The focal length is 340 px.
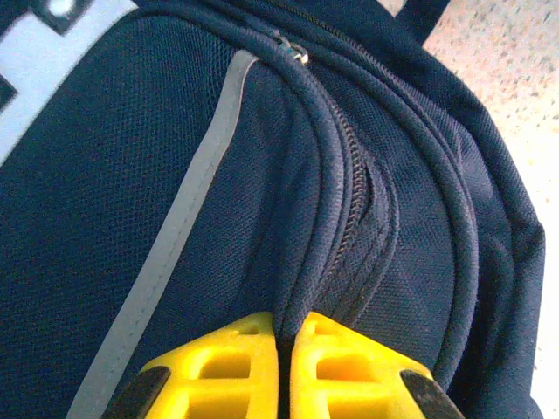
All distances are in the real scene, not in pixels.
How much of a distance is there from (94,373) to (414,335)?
91 mm

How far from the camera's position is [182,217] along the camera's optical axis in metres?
0.099

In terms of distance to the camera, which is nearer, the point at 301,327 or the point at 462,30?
the point at 301,327

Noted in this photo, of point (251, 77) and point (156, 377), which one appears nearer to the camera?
point (156, 377)

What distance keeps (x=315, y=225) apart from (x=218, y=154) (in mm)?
40

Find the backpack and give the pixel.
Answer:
(105, 175)

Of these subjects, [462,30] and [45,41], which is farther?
[462,30]

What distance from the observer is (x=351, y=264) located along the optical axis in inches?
3.49

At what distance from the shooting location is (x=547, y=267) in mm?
165

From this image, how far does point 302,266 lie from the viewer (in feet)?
0.256

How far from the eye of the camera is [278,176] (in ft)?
0.305

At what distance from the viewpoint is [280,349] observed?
7.7 cm

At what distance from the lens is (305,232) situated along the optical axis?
0.262 ft

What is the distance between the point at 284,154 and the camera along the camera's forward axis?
9.3cm

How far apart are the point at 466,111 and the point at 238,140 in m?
0.082

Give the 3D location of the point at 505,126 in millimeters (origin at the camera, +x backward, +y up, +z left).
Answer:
(-177, 44, -119)

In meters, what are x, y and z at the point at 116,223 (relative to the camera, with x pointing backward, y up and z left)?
(-0.101, -0.004, 0.049)

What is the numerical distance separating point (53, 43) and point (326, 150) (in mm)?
145
